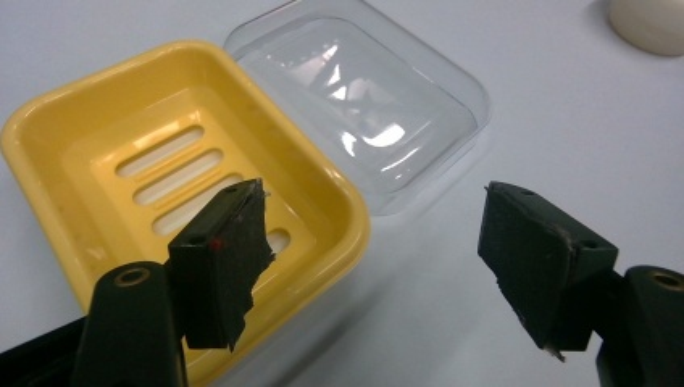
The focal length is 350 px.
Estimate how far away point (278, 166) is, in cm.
15.5
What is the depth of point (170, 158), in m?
0.16
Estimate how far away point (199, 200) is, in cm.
15.6
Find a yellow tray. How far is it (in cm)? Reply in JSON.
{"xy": [126, 145], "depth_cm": 16.1}
